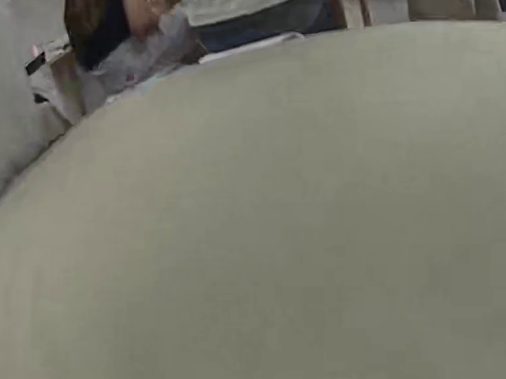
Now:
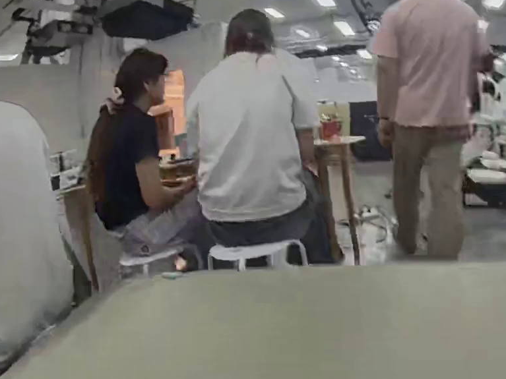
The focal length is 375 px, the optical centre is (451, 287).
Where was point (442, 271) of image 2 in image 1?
[477, 23]
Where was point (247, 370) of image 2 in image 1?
[195, 123]
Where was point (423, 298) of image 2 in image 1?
[453, 37]
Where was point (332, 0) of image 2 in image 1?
out of view
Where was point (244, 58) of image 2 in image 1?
out of view
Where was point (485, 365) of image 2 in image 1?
out of view
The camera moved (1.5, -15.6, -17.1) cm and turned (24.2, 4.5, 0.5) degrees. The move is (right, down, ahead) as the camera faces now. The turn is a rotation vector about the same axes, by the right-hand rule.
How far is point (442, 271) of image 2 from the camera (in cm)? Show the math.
Same point in image 1: (477, 23)
Lens distortion: too large to triangulate
Estimated depth ≈ 85.5 cm
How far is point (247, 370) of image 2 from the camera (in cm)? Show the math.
Same point in image 1: (195, 123)
Lens distortion: too large to triangulate
Estimated depth ≈ 49.5 cm
